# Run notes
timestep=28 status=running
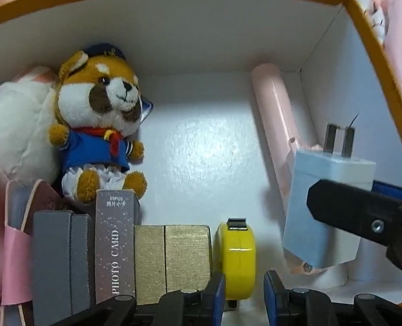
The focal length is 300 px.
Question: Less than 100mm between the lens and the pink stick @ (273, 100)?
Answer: Nope

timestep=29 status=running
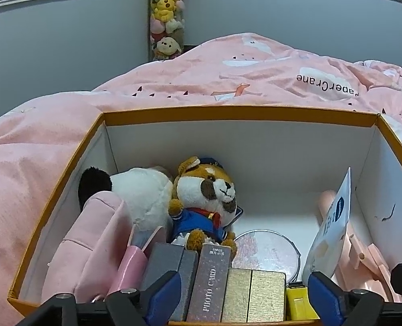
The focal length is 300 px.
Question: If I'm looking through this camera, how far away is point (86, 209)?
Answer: I'd estimate 217mm.

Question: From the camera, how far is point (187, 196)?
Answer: It's roughly 278mm from the lens.

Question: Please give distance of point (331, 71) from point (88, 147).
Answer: I'd say 673mm.

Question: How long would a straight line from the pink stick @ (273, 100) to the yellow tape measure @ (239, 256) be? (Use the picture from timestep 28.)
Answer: About 139mm.

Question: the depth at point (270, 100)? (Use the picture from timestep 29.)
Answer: Somewhere near 527mm.

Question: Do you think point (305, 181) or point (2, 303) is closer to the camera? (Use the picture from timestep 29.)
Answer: Point (2, 303) is in front.

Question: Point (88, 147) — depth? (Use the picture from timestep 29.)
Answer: 275mm, roughly.

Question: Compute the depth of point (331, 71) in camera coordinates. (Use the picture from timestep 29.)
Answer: Point (331, 71) sits about 721mm away.

